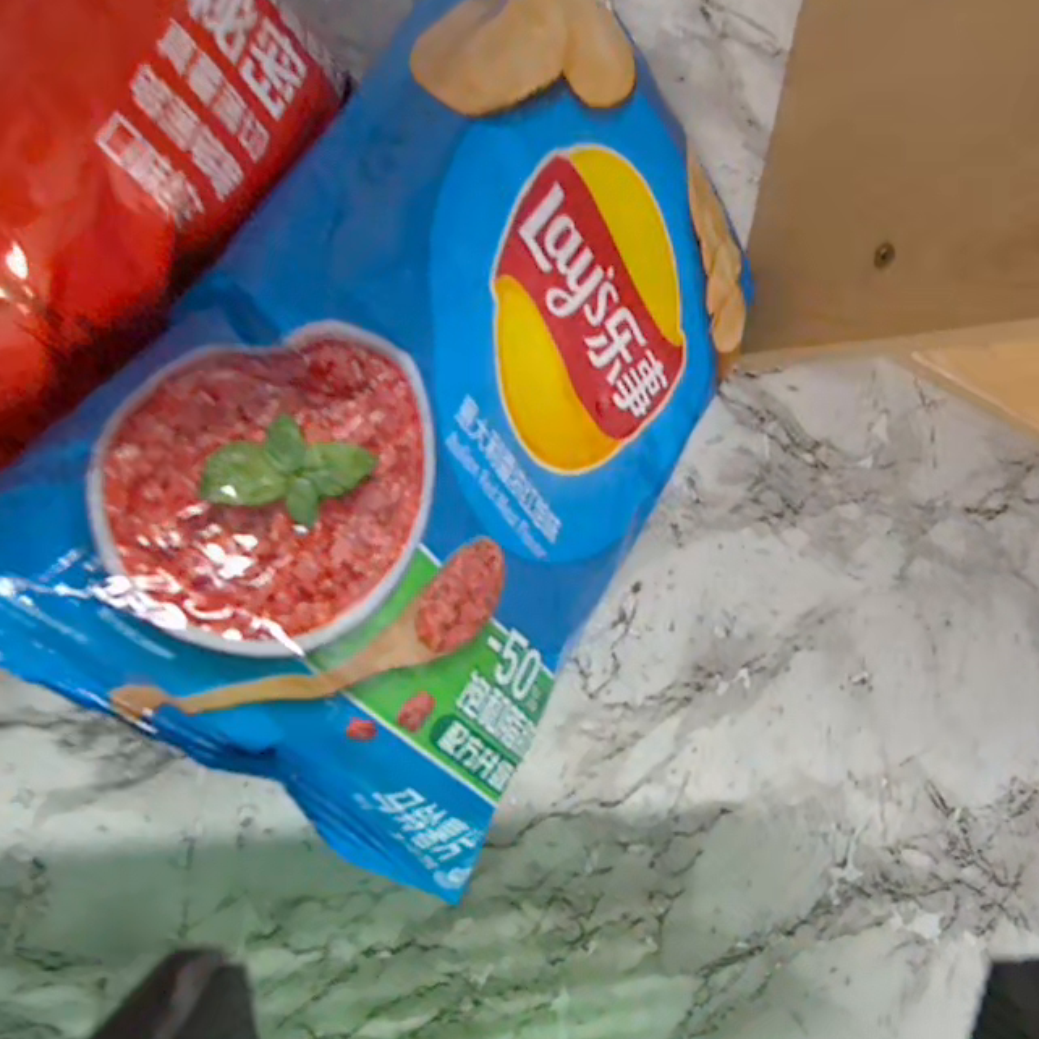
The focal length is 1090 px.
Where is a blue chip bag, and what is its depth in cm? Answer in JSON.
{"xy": [298, 555], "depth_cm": 21.5}
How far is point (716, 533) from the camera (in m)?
0.384
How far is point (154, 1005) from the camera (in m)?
0.085
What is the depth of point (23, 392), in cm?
20.9
